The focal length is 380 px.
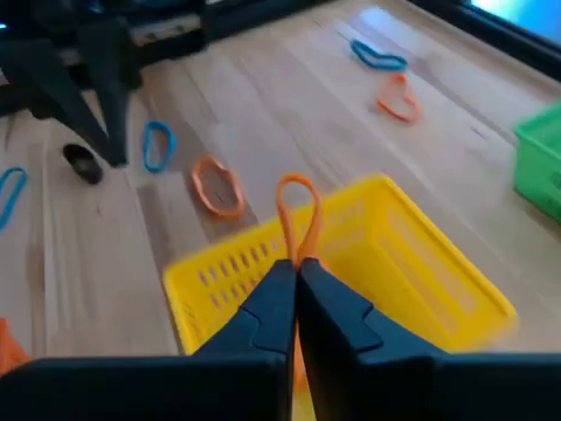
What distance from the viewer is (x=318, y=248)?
260 millimetres

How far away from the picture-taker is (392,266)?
0.261 meters

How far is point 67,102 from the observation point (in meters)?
0.198

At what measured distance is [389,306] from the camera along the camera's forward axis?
0.809 feet

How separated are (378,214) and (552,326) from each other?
0.396 ft

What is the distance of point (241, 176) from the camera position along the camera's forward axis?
1.118 ft

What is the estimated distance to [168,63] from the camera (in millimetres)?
481

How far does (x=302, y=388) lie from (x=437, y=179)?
196 millimetres

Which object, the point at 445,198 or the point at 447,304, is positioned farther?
the point at 445,198

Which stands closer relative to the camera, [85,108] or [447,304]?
[85,108]

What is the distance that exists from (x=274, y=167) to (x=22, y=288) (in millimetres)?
229

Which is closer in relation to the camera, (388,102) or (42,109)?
(42,109)

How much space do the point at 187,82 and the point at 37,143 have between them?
0.597 ft

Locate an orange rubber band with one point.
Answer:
(297, 213)

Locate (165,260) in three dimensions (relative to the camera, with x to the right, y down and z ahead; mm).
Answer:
(-90, 39, 291)

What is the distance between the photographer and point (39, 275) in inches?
11.61

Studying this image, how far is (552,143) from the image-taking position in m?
0.286

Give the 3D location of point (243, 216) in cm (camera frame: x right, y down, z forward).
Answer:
(-3.0, 0.5, 31.0)
